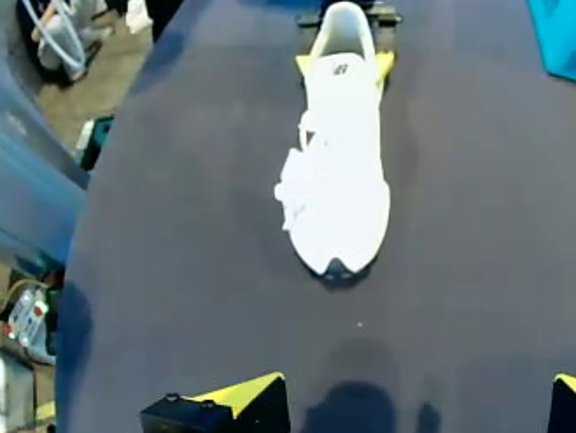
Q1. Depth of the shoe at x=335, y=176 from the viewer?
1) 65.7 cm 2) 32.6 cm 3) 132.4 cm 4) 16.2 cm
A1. 2

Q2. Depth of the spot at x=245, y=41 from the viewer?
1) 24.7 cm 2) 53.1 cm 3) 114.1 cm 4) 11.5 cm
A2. 2

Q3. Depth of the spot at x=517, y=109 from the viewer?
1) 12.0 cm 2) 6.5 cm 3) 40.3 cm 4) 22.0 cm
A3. 3

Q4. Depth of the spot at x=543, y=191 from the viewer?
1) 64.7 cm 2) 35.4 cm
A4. 2

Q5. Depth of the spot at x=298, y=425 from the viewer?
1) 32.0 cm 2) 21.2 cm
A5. 1

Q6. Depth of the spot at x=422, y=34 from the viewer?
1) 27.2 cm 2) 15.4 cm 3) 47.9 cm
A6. 3

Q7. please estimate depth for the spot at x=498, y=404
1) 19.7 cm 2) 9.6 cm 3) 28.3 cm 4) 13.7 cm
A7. 3

